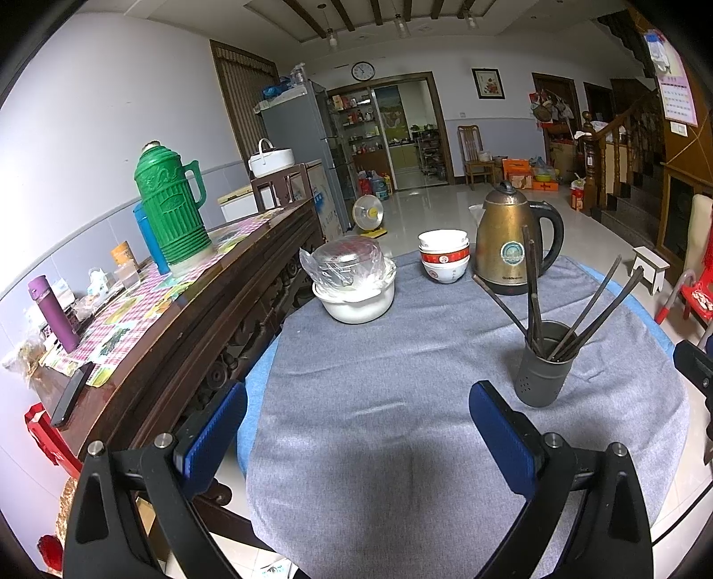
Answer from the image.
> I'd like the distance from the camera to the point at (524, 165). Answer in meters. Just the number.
3.168
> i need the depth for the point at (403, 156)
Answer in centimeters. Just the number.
446.5
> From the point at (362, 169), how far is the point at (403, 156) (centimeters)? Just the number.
91.8
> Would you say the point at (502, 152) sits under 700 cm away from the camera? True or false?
true
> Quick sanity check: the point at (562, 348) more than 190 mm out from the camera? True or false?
true
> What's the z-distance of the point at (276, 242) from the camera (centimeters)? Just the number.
69.6
